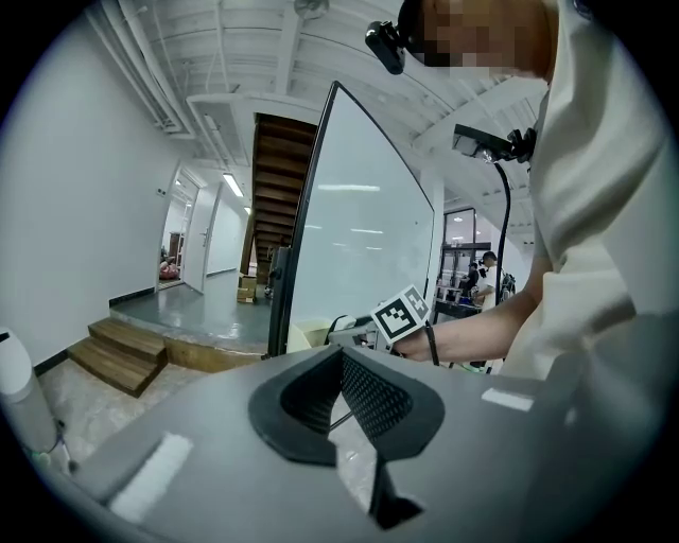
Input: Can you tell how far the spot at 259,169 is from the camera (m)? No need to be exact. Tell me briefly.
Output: Depth: 2.1 m.
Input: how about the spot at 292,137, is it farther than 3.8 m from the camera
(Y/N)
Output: N
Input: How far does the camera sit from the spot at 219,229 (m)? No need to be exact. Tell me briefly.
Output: The spot at 219,229 sits about 2.6 m away.
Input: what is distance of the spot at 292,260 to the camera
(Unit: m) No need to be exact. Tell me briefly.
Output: The camera is 0.3 m from the spot at 292,260.
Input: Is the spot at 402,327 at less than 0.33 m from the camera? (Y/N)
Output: Y
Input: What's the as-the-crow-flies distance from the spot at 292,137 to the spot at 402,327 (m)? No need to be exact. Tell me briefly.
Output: Approximately 2.5 m.
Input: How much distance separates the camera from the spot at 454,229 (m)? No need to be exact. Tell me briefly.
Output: Around 6.5 m.
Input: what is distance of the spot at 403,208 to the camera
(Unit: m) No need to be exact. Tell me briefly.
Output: Roughly 0.7 m from the viewpoint.
